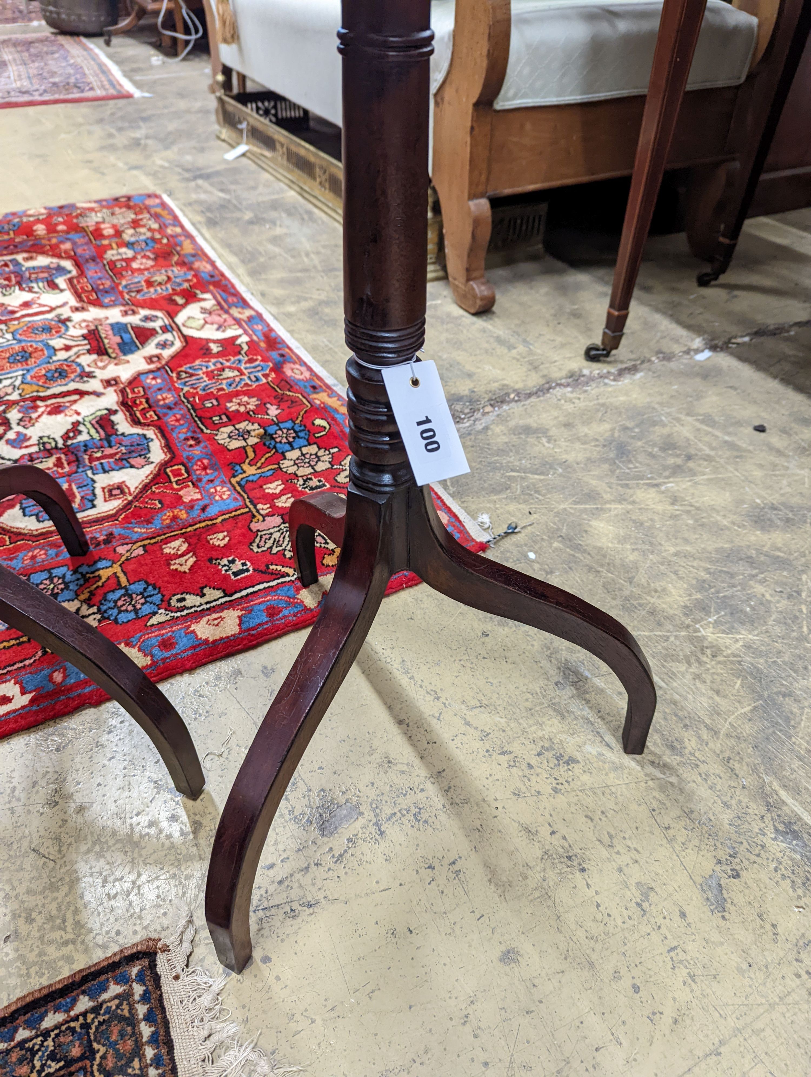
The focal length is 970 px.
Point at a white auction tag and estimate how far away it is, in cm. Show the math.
Pixel: (424, 421)
Edges: (404, 363), (445, 477)
Size in pixels = √((445 − 404)² + (477 − 363)²) = 121 px
True size ≈ 8.0 cm
Depth = focal length × true size ÷ size in pixels = 970 × 8.0 ÷ 121 = 64.1 cm
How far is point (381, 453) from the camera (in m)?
0.663
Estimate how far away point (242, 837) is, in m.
0.629
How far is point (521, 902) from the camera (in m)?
0.710
